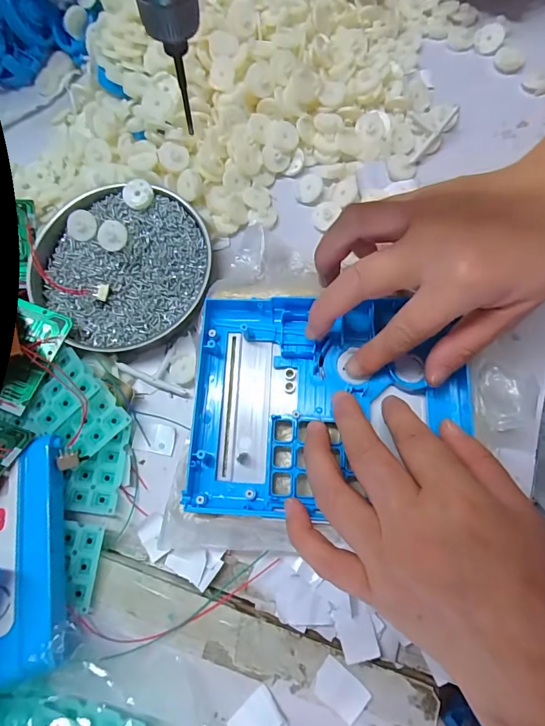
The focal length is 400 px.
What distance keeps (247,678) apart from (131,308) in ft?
0.838

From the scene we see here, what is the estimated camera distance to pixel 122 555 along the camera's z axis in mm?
266

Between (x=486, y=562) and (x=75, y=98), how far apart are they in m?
0.449

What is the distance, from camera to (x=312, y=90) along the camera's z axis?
0.321m

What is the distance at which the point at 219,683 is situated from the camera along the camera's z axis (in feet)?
0.766

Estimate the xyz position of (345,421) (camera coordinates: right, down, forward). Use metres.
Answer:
(0.040, 0.033, 0.222)

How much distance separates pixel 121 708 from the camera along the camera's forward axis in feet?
0.753

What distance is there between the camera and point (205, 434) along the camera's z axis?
0.821 ft

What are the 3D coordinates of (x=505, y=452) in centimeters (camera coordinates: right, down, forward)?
(15.4, 5.9, 26.5)

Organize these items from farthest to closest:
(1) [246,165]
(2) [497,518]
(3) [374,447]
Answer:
(1) [246,165], (3) [374,447], (2) [497,518]

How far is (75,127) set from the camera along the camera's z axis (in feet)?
1.141

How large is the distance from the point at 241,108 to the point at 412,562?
33.2 centimetres

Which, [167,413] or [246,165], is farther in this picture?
[246,165]

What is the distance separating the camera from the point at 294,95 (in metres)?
0.315

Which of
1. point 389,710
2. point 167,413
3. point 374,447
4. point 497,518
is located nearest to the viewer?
point 497,518

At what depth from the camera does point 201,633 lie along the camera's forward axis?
240mm

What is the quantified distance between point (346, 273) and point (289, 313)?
0.196 ft

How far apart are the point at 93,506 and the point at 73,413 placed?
6.4cm

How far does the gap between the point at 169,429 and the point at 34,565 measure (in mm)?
109

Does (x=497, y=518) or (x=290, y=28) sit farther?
(x=290, y=28)

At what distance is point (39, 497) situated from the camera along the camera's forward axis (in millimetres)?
249

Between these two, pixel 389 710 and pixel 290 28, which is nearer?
pixel 389 710

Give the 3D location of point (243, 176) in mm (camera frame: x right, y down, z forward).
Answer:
(-23, -151, 322)
